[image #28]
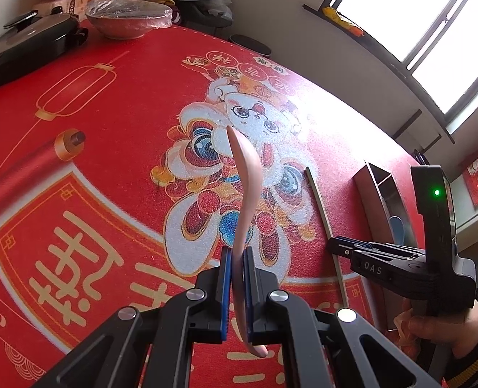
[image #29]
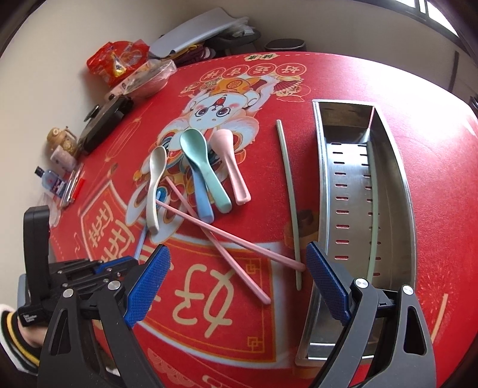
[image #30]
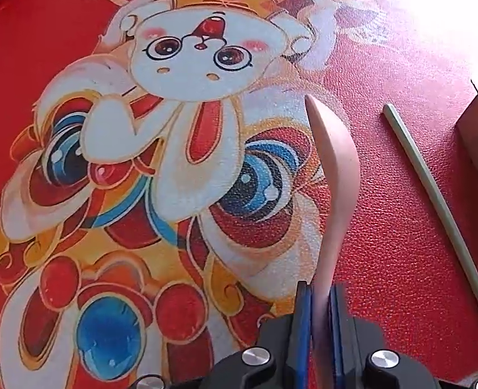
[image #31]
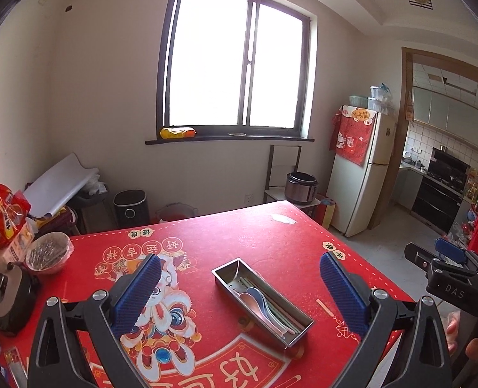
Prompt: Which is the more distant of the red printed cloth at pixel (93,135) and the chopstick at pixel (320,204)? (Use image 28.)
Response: chopstick

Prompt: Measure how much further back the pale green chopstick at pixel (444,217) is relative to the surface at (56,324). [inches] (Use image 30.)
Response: 1.1

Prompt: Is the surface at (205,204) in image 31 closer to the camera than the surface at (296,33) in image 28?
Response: No

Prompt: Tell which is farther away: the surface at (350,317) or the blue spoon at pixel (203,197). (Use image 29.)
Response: blue spoon at pixel (203,197)

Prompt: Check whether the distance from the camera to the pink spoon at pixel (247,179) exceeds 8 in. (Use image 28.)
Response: No

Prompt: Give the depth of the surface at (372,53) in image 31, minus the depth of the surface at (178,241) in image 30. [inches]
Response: 52.8

